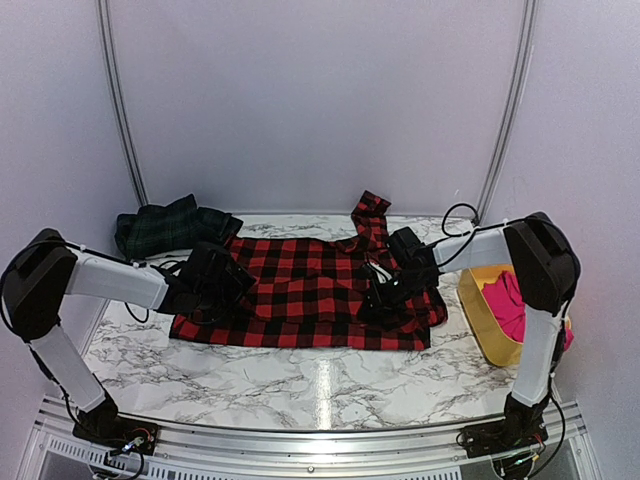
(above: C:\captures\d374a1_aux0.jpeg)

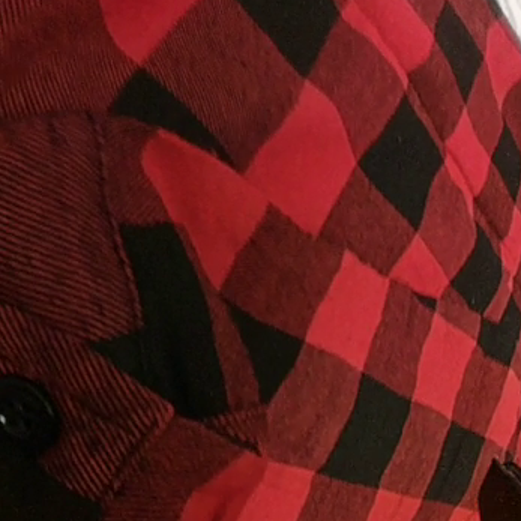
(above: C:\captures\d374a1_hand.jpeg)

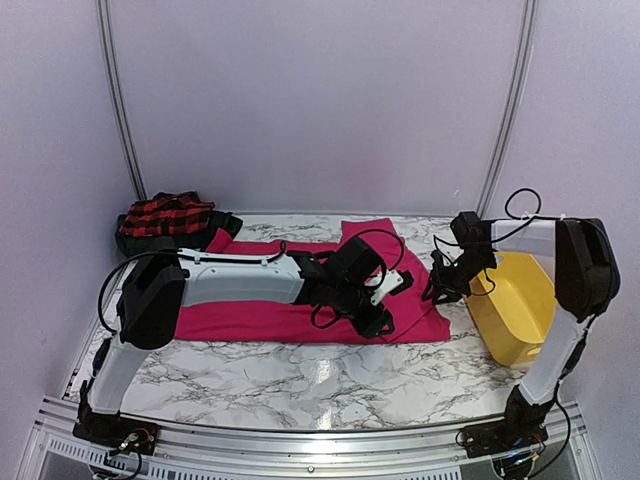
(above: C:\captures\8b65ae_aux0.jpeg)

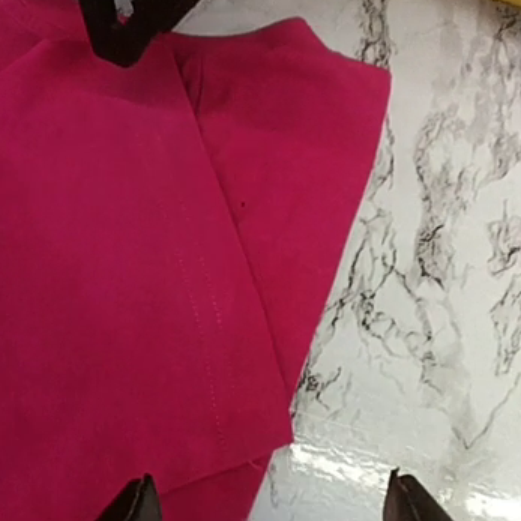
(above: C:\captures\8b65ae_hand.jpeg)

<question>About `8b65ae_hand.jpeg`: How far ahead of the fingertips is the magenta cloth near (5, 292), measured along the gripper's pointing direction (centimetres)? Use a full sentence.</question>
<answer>The axial distance from the jaws to the magenta cloth near (5, 292) is 8.0 cm.</answer>
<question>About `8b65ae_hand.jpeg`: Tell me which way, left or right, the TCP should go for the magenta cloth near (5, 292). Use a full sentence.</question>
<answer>To reach the magenta cloth near (5, 292), the hand has to go left.</answer>
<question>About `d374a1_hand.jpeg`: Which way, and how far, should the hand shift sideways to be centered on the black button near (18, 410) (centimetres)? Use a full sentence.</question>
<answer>The lateral move that lines the hand up with the black button near (18, 410) is 4.1 cm left.</answer>
